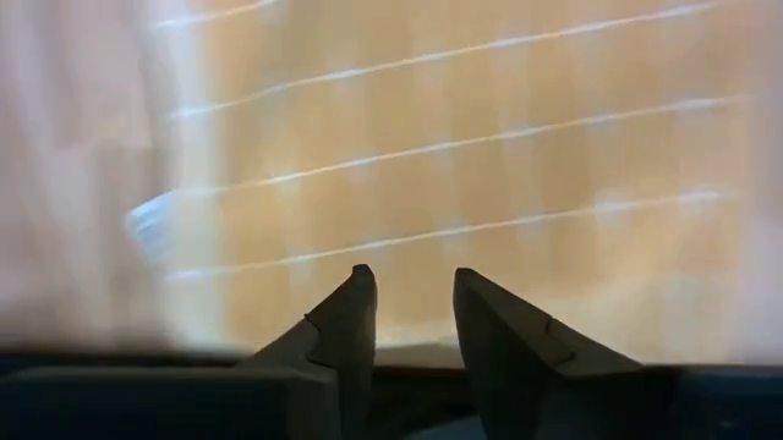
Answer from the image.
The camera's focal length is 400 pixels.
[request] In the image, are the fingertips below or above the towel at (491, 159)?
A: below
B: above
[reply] A
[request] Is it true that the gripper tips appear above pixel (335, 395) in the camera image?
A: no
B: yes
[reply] B
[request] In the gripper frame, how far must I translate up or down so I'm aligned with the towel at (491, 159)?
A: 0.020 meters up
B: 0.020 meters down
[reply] A
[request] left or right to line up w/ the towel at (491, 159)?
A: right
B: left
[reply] A
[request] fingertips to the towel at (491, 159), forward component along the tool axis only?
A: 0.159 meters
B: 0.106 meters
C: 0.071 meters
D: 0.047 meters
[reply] C
